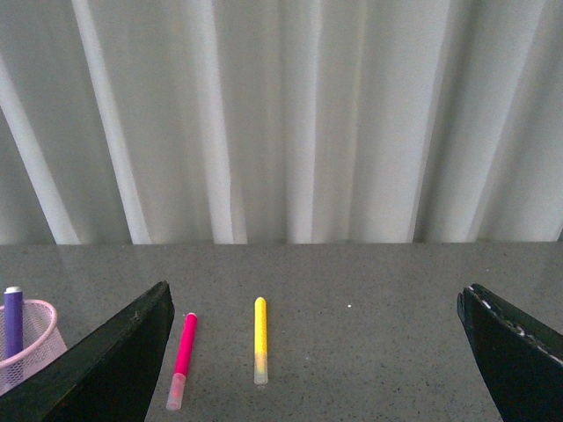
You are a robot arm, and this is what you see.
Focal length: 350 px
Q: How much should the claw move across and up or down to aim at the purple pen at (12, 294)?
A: left by 25.6 cm and down by 15.4 cm
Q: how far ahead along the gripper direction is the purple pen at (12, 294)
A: 16.3 cm
